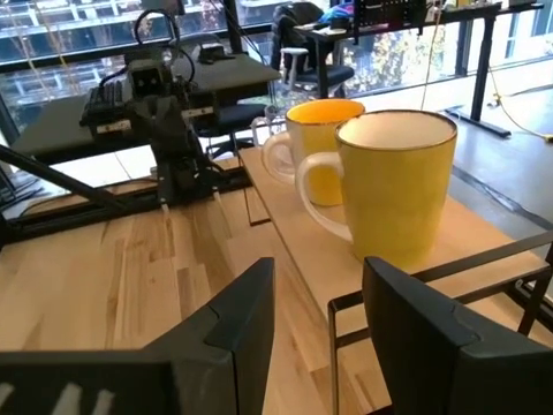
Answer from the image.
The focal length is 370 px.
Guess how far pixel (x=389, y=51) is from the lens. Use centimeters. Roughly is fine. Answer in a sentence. The camera sees pixel (x=389, y=51) at a depth of 399 centimeters.
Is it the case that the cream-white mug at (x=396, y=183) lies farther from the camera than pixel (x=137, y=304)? No.
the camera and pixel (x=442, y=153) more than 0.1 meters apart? Yes.
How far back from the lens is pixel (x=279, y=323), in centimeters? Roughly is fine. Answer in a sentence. Measured from the camera, pixel (x=279, y=323) is 48 centimeters away.
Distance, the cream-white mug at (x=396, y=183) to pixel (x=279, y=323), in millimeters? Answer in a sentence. The real-world distance between the cream-white mug at (x=396, y=183) and pixel (x=279, y=323) is approximately 278 millimeters.
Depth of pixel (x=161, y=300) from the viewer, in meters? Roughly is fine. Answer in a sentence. The distance from the camera to pixel (x=161, y=300) is 0.54 meters.
